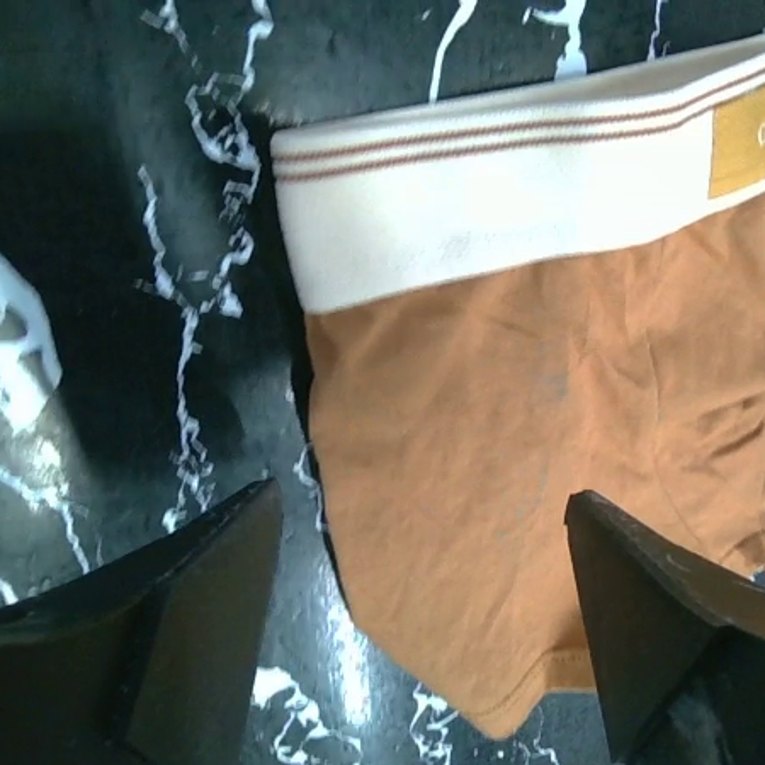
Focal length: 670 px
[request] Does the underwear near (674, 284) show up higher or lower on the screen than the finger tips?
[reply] higher
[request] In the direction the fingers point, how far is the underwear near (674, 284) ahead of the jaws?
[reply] 0.070 metres
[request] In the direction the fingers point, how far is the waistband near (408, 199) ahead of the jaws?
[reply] 0.050 metres
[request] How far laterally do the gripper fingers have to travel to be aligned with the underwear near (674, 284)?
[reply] right by 0.070 metres
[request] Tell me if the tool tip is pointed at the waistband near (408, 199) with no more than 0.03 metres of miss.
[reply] no
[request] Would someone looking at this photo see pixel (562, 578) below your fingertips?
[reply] yes
